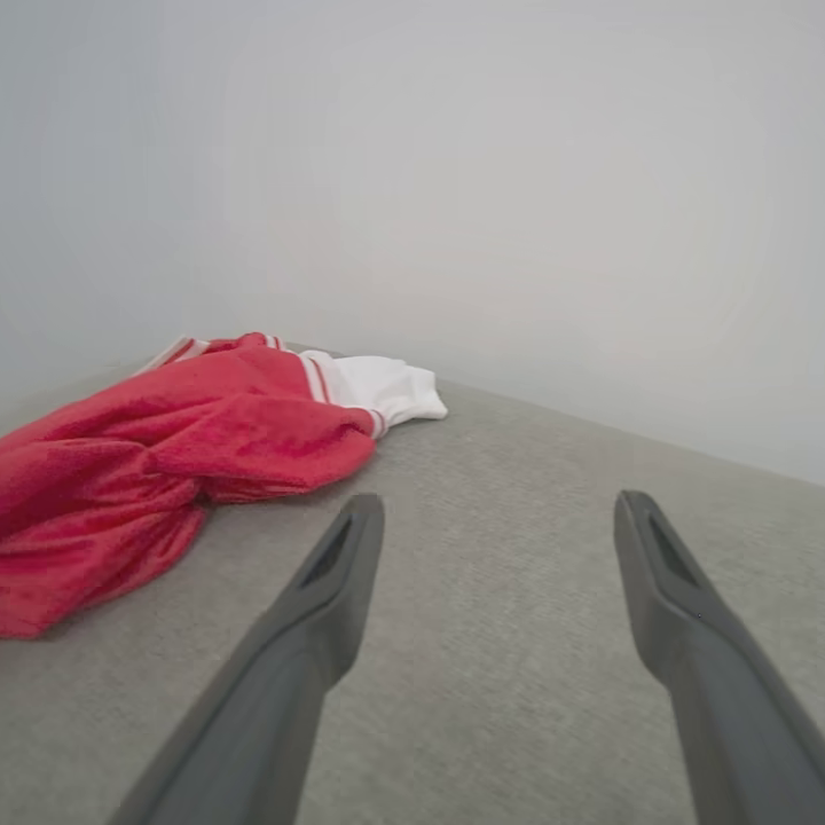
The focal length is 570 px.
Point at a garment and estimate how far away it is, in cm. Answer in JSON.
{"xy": [36, 523], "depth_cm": 23.8}
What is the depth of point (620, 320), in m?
0.49
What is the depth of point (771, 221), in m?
0.40
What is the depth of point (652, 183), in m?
0.43
